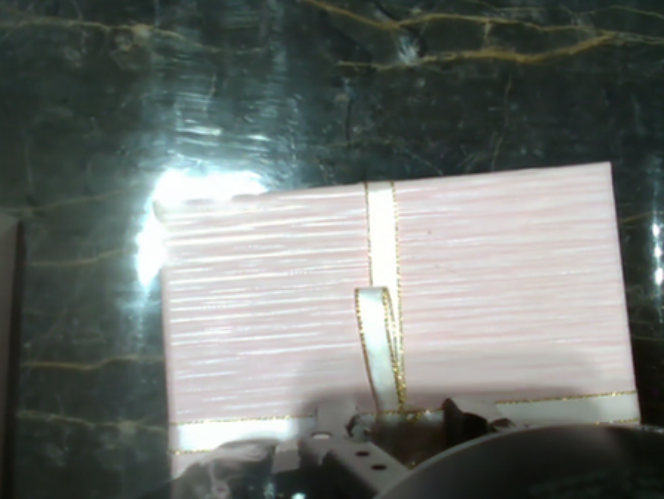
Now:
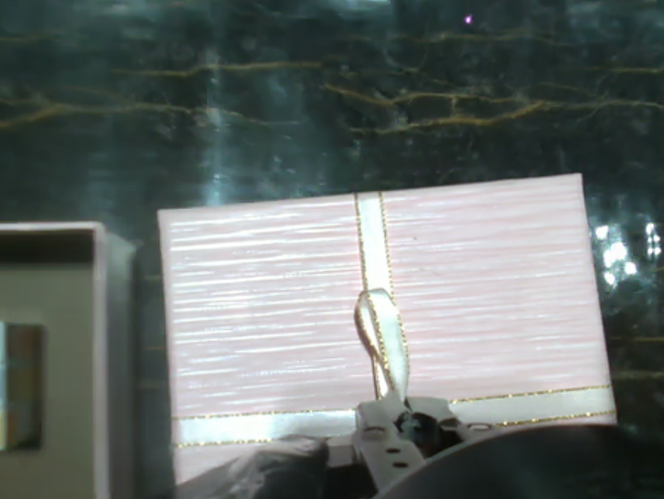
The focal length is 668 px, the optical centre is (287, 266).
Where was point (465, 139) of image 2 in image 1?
[500, 82]
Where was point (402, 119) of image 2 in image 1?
[413, 50]
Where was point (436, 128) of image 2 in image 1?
[460, 64]
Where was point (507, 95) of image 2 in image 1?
[564, 22]
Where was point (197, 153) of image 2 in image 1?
[118, 88]
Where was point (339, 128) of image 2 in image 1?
[321, 59]
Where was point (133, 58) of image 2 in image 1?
out of view
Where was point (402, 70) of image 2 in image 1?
out of view
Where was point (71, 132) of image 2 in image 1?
out of view
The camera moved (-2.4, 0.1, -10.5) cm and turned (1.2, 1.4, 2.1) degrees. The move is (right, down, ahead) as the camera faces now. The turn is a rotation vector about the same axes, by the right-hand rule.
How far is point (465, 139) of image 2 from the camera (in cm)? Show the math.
In image 1: (500, 82)
Lens distortion: small
With the camera's turn undone = (500, 82) rotated by (-1.2, -1.4, -2.1) degrees = (475, 91)
Shift in y = 91 - 139 = -48 px
Pixels from centre = 91 - 266 = -175 px
Depth = (focal length * move down - pixels from centre * move ahead) / shift = (668 * 0.1 - (-175) * (-10.5)) / (-48) = (66.8 - 1837.5) / (-48) = -1770.7 / (-48) = 36.9 cm
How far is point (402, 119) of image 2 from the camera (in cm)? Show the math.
In image 1: (413, 50)
Lens distortion: small
With the camera's turn undone = (413, 50) rotated by (-1.2, -1.4, -2.1) degrees = (388, 62)
Shift in y = 62 - 119 = -57 px
Pixels from centre = 62 - 266 = -204 px
Depth = (focal length * move down - pixels from centre * move ahead) / shift = (668 * 0.1 - (-204) * (-10.5)) / (-57) = (66.8 - 2142) / (-57) = -2075.2 / (-57) = 36.4 cm
